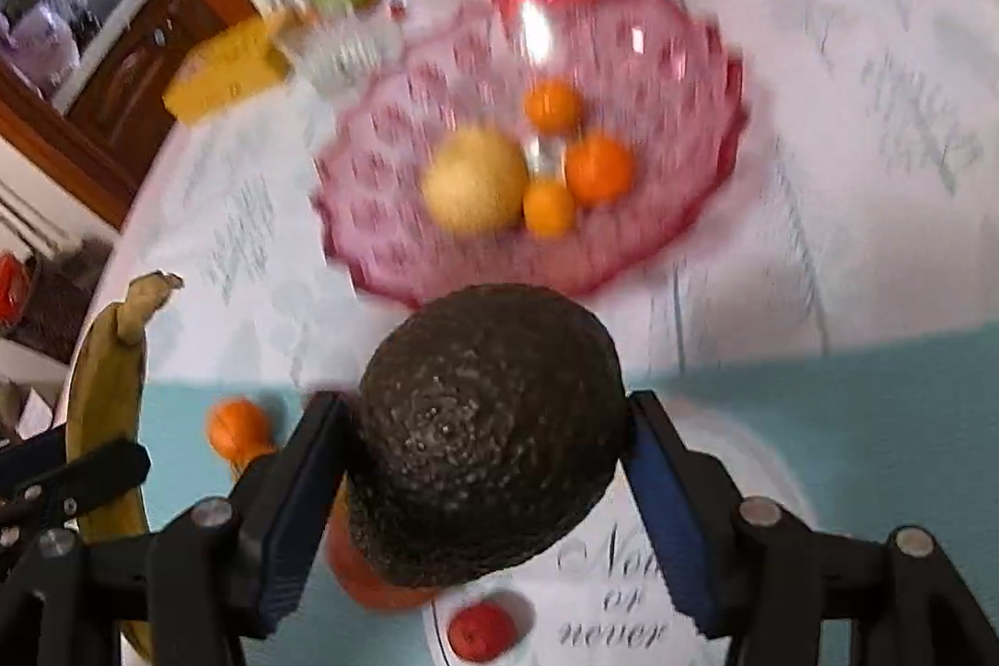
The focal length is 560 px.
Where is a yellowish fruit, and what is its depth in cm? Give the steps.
Location: (473, 187)
Edges: (475, 127), (475, 234)
Span in the image = 234 - 127 = 107 px
Physical span ≈ 6.5 cm
Depth = focal length × physical span / span in the image = 560 × 6.5 / 107 = 34.0 cm
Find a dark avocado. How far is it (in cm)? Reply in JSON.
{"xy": [489, 415], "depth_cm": 9.6}
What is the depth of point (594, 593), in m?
0.24
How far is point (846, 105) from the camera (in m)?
0.32
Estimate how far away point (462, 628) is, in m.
0.22
